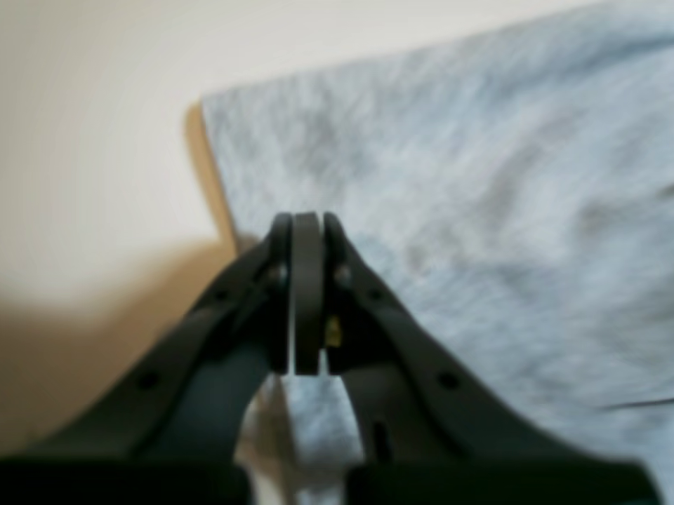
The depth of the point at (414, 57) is 145 millimetres.
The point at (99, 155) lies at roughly 154 millimetres from the camera.
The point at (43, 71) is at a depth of 152 millimetres.
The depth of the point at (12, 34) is 152 millimetres.
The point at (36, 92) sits 153 millimetres from the camera.
